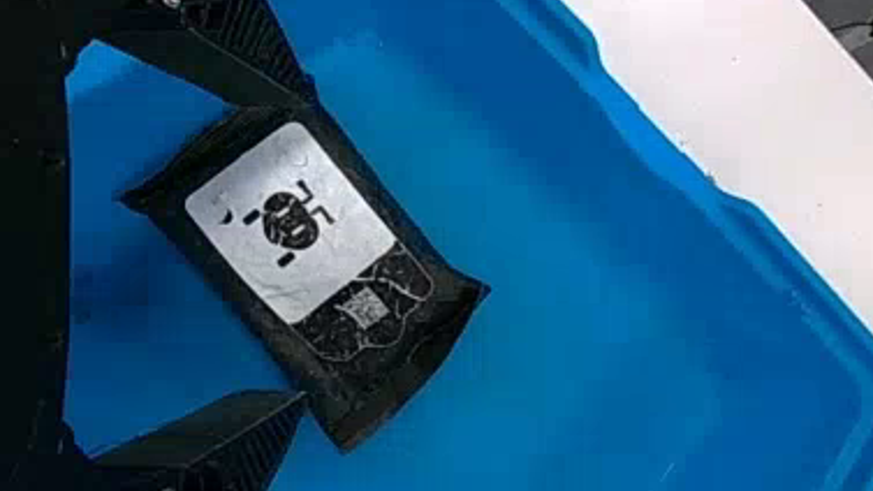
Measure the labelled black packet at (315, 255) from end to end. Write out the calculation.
Physical size ≈ 13.5 cm
Edge pixels: (207, 131), (425, 381)
Size in the image = √((425 - 207)² + (381 - 131)²) = 332 px
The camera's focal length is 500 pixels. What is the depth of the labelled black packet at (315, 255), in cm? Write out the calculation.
Distance = focal length × physical size / size in the image = 500 × 13.5 / 332 = 20.3 cm
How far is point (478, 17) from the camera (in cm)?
20.3
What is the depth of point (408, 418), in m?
0.225
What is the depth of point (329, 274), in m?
0.205
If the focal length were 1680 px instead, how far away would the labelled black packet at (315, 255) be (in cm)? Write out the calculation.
Distance = focal length × physical size / size in the image = 1680 × 13.5 / 332 = 68.3 cm
